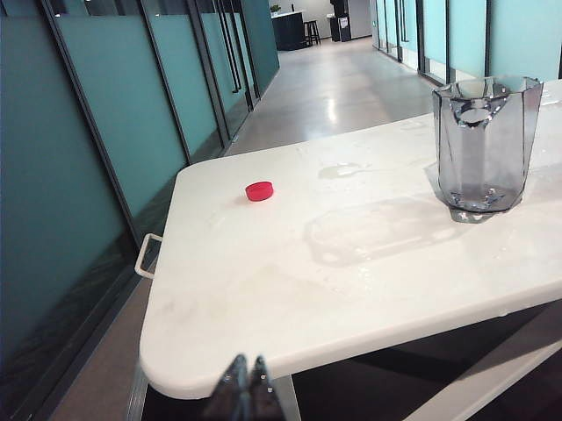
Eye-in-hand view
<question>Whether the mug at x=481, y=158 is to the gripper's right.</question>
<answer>Yes</answer>
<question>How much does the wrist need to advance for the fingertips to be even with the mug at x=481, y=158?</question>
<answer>About 23 cm</answer>
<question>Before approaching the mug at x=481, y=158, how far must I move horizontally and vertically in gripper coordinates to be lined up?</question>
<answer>Right: 16 cm, down: 4 cm</answer>
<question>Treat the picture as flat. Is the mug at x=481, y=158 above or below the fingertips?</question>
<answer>Above</answer>
